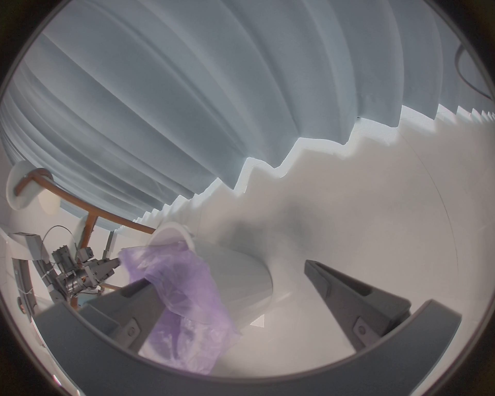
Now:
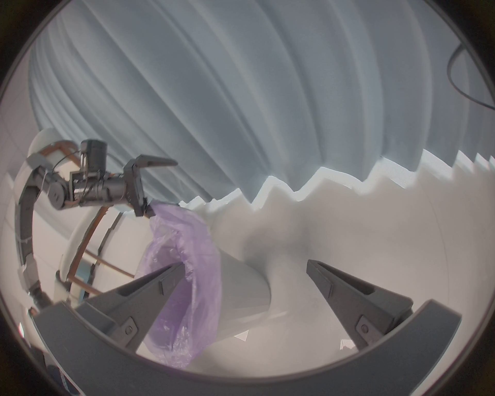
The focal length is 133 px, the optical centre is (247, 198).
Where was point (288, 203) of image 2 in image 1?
[270, 182]
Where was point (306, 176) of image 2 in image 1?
[285, 150]
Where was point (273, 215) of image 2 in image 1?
[258, 197]
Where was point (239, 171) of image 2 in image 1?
[214, 158]
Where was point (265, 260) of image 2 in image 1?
[259, 244]
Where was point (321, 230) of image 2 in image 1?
[309, 202]
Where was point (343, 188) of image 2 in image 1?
[325, 156]
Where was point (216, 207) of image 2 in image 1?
[200, 201]
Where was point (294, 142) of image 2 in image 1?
[263, 115]
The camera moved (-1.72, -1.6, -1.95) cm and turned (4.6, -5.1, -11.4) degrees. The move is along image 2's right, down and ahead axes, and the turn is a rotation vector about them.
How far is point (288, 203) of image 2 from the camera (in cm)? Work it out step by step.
In image 1: (270, 182)
Lens distortion: small
Corrected for the turn = (270, 182) rotated by (-4.6, 5.1, 11.4) degrees = (284, 199)
Disparity in x = 284 - 288 = -4 px, too small to triangulate
Depth ≈ 43.6 cm
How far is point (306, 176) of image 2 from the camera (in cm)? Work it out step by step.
In image 1: (285, 150)
Lens distortion: small
Corrected for the turn = (285, 150) rotated by (-4.6, 5.1, 11.4) degrees = (305, 170)
Disparity in y = 170 - 176 = -6 px, too small to triangulate
Depth ≈ 39.0 cm
